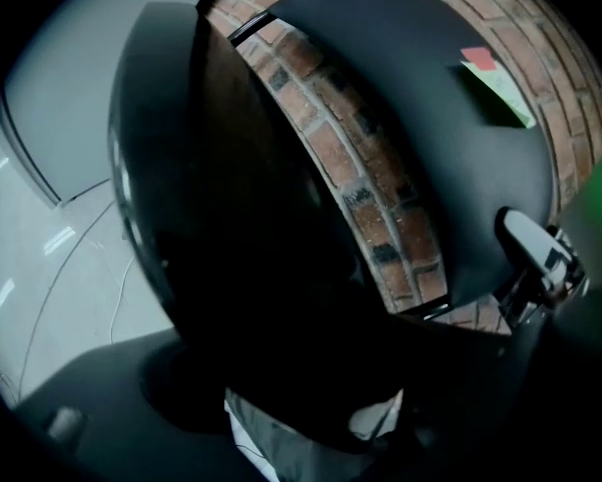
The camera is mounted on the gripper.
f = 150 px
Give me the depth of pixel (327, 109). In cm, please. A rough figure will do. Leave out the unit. 18
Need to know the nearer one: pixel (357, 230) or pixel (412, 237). pixel (412, 237)
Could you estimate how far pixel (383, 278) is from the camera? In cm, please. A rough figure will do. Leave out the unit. 27
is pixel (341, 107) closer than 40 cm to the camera Yes
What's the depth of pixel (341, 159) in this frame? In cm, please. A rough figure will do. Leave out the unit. 21
